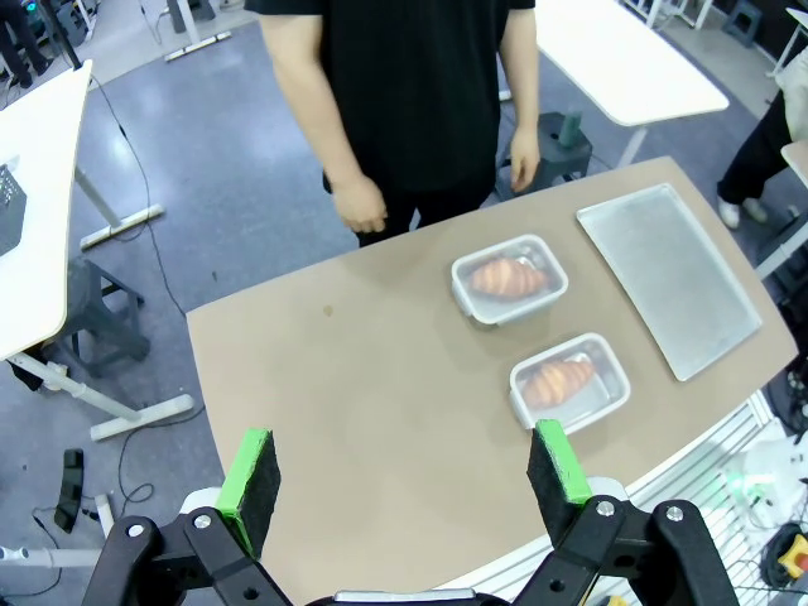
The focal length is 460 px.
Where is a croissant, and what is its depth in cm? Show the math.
Location: (506, 278)
Endpoints: (471, 278), (547, 278)
Apparent size = 547 − 471 = 76 px
Actual size ≈ 14.5 cm
Depth = focal length × actual size ÷ apparent size = 460 × 14.5 ÷ 76 = 87.8 cm
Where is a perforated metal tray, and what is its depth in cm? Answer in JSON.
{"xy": [697, 309], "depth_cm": 81.5}
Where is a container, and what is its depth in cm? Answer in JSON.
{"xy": [607, 390], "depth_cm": 73.2}
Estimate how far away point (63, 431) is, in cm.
154.6
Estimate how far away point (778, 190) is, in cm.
217.8
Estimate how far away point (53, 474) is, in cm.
146.1
